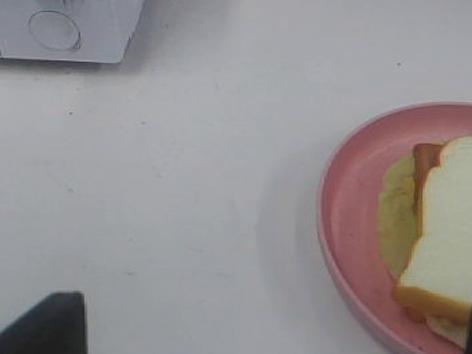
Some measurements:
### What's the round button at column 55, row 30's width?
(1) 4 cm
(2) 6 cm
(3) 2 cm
1

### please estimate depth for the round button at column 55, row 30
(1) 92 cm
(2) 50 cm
2

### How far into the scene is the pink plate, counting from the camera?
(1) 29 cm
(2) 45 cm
2

